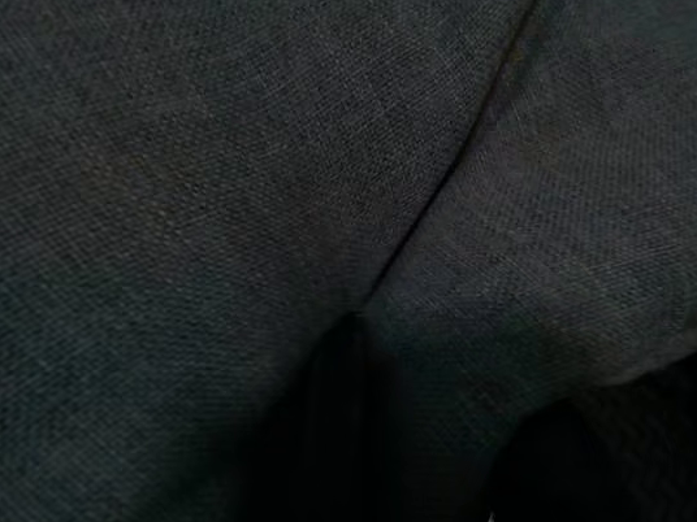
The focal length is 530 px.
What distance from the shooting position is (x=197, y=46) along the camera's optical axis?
67mm

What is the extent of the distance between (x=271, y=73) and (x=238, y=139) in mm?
11

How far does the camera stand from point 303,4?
0.073 meters

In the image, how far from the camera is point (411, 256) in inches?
3.12

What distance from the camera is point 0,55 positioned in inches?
2.42

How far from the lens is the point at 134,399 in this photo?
6.1 centimetres

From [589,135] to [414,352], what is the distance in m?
0.040

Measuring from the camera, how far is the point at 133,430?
6.2 cm

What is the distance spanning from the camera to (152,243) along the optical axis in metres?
0.062

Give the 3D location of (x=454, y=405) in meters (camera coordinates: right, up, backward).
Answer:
(0.014, -0.019, -0.068)

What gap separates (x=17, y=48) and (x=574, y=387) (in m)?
0.076

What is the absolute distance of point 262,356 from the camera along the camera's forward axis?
6.9cm

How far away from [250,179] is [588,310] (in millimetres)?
44

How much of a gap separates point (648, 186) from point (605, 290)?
0.017 meters

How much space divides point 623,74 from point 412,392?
5.7cm

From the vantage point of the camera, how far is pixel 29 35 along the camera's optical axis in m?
0.063

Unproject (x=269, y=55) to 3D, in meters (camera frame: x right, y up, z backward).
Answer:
(-0.010, 0.028, -0.071)

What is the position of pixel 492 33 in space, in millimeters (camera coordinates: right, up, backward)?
(22, 35, -80)
